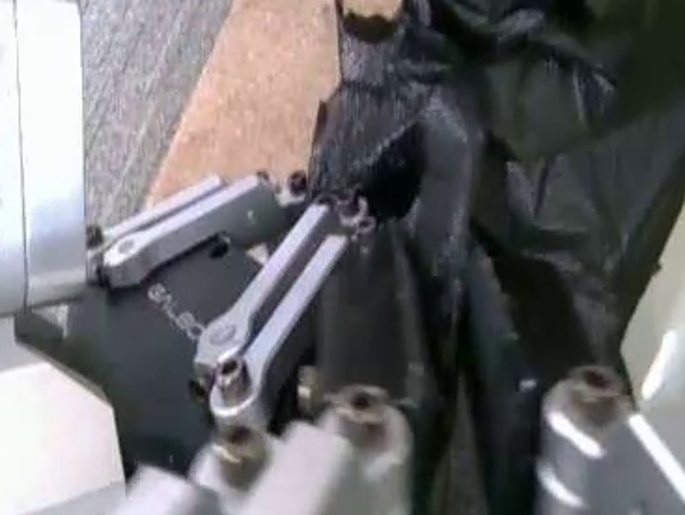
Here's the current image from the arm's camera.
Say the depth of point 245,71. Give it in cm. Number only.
63.1
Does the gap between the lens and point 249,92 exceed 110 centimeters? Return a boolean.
false
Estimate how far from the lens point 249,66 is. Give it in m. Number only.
0.632
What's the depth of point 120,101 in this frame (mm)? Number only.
676
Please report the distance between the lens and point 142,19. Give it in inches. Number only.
28.0
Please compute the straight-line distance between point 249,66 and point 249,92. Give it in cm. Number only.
2.6
